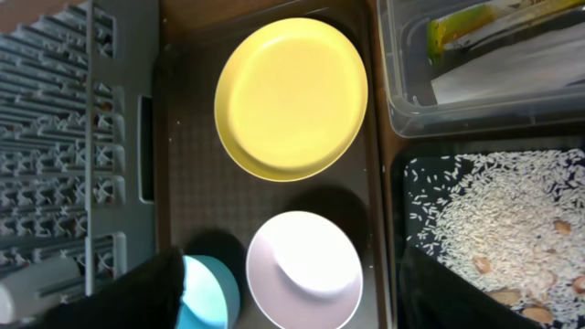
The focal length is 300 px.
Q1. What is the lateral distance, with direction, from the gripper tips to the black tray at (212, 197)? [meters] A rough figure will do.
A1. 0.10 meters to the left.

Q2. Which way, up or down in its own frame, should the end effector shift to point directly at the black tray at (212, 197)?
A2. Down.

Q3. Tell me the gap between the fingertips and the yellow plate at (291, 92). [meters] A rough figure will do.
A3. 0.28 meters.

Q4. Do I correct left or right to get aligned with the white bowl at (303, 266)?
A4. Right.

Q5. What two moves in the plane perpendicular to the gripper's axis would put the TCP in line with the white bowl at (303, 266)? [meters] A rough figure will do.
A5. 0.01 meters to the right / 0.17 meters down.

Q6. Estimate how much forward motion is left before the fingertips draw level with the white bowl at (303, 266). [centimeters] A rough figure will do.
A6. 18 centimeters.

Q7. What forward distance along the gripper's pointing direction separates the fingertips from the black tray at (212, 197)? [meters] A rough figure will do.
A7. 0.26 meters.

